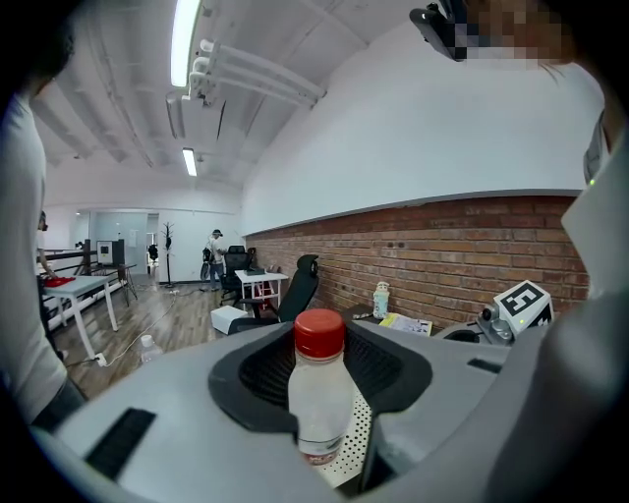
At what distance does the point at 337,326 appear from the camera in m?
0.09

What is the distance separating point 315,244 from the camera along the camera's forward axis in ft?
4.98

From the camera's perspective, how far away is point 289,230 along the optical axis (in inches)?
77.96

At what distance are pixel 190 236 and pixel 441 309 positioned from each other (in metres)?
5.17

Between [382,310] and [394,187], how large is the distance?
715 millimetres

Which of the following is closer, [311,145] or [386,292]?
[386,292]

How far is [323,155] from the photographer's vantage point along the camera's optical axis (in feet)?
3.95

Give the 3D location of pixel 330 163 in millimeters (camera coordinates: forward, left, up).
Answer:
(1134, -128, 723)

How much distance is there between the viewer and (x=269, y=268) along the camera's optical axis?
2.20m

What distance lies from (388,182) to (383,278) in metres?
0.60

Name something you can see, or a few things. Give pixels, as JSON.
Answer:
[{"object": "bottle", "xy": [319, 409]}]

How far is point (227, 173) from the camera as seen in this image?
364.0 centimetres

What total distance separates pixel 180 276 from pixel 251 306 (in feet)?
8.76

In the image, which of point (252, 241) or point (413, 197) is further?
point (252, 241)

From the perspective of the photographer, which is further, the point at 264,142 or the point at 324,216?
the point at 264,142

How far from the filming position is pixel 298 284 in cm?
133.0

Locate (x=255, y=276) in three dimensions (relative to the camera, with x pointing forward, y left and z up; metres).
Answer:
(1.938, 0.828, -0.365)

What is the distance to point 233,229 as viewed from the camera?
4271mm
